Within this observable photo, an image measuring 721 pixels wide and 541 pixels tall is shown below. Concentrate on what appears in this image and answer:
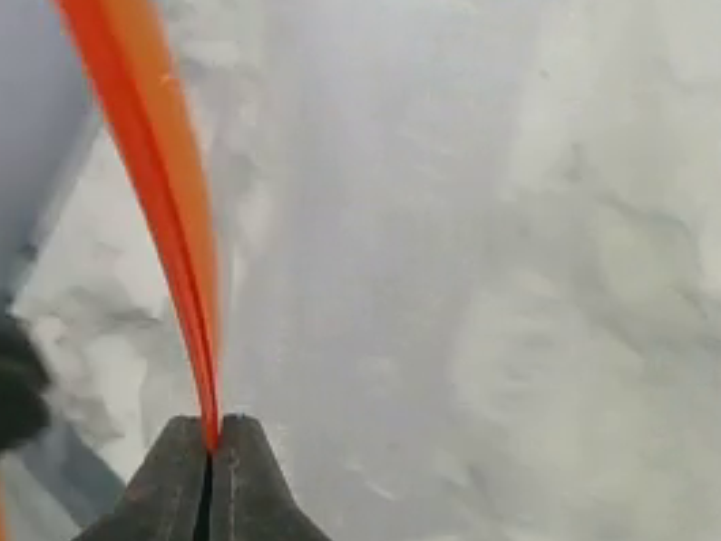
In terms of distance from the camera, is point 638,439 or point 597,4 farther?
point 597,4

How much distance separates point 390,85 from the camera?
1.439 feet

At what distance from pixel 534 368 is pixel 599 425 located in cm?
3.1

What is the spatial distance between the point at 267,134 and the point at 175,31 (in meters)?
0.091

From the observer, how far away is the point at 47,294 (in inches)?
21.08

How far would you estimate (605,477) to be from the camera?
0.354 m

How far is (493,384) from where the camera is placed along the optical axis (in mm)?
384

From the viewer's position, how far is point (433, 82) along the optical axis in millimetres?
427

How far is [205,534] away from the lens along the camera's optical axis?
9.9cm

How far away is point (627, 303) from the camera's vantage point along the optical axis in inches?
14.30

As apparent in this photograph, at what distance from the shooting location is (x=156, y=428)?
47.4 cm

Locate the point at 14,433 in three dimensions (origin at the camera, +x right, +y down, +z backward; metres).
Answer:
(-0.052, 0.025, -0.157)

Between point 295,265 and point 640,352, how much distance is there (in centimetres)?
15.1

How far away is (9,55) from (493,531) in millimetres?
351

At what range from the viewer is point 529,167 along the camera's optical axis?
39.5 cm

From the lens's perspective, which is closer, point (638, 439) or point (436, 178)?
point (638, 439)

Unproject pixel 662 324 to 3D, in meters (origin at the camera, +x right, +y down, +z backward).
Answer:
(0.097, 0.018, -0.354)

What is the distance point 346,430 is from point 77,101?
0.272m

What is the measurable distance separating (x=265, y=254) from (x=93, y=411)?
0.121m

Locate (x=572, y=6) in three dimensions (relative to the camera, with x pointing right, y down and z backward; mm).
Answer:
(76, -96, -399)
